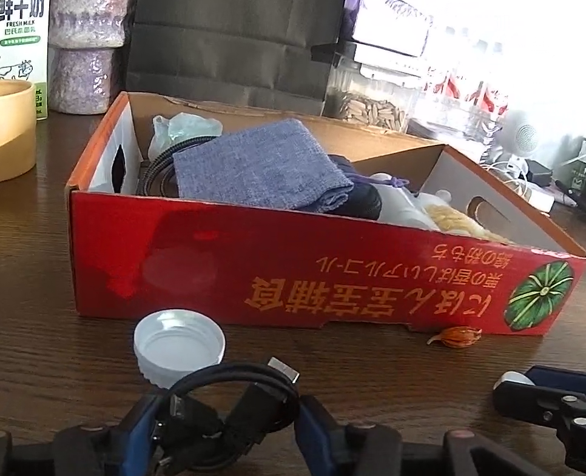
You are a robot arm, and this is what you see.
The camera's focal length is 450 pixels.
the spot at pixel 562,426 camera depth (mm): 165
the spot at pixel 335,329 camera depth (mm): 252
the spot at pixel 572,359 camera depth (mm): 289
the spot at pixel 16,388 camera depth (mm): 162
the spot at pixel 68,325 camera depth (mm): 205
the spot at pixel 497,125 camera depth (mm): 690
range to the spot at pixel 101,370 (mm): 186
